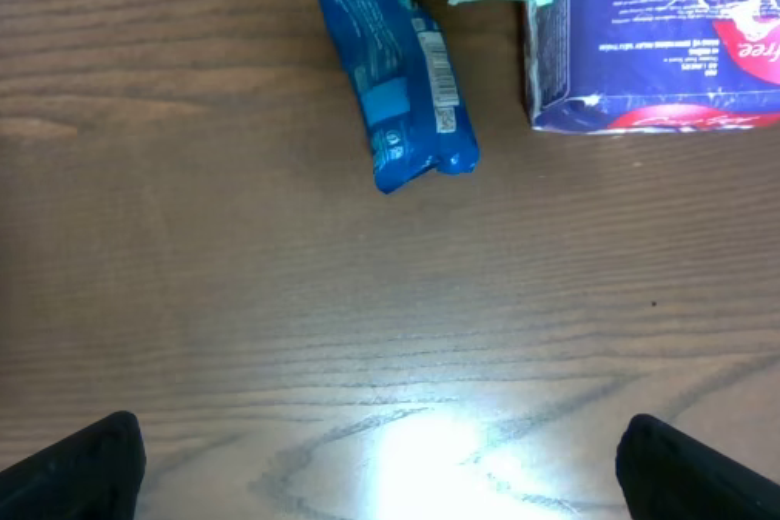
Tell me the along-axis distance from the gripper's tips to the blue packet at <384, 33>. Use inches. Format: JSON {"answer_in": 7}
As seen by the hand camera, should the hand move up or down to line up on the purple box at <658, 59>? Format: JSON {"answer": "up"}
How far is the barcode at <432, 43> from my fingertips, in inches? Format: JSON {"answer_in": 8}
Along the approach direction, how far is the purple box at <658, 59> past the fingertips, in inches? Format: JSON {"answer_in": 6}
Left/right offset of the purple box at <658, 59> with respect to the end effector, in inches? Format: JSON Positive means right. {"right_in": 5}
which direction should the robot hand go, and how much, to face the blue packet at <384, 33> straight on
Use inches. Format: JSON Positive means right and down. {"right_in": 0, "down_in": -3}
